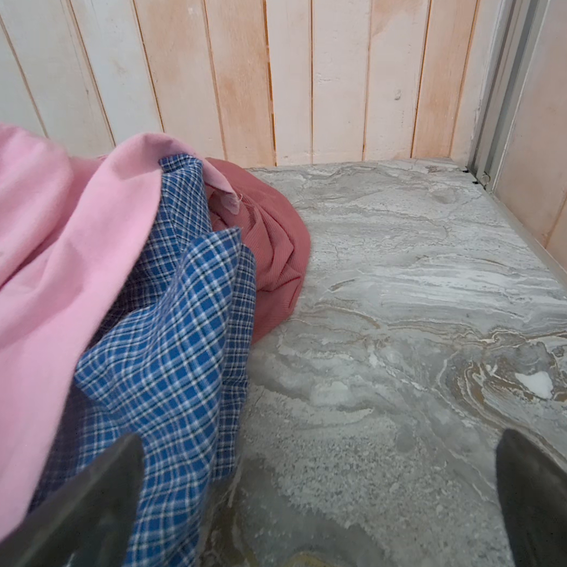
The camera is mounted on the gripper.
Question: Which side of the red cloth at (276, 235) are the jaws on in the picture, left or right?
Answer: right

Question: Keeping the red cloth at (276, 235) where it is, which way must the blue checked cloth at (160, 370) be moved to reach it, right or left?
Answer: right

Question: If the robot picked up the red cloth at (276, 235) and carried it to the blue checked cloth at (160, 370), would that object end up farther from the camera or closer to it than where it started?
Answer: closer

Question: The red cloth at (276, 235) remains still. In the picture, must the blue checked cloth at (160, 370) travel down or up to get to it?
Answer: up

